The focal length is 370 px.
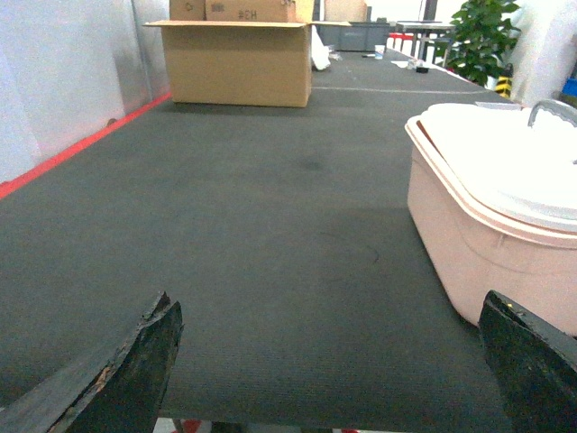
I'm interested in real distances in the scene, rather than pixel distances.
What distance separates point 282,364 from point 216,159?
55.0 cm

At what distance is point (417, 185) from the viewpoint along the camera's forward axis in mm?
501

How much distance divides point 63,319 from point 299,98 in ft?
3.219

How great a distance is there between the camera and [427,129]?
0.450 meters

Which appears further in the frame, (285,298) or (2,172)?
(2,172)

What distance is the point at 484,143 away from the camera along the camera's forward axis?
384 millimetres

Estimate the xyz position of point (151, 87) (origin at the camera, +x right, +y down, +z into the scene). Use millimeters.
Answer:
(-518, -493, 1301)

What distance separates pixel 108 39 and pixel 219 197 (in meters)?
0.722

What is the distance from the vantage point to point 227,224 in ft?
1.821

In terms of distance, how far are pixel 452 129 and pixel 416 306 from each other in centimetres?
21.1

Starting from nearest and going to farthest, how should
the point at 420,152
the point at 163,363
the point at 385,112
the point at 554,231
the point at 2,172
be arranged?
the point at 163,363, the point at 554,231, the point at 420,152, the point at 2,172, the point at 385,112

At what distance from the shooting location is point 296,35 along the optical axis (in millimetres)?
1086

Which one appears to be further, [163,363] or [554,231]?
[554,231]

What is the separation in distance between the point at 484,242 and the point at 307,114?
2.967 feet

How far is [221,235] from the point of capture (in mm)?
527

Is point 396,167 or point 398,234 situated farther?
point 396,167

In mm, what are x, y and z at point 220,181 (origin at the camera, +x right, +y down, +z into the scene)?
(-144, -82, 692)

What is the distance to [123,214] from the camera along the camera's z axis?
22.93 inches

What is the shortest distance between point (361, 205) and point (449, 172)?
0.255 meters

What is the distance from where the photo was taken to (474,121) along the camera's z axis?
0.457 m

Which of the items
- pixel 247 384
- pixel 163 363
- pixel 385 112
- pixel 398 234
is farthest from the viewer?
pixel 385 112

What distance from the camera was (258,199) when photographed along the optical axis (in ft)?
2.057

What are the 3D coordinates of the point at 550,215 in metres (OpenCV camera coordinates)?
(0.193, -0.007, 0.274)
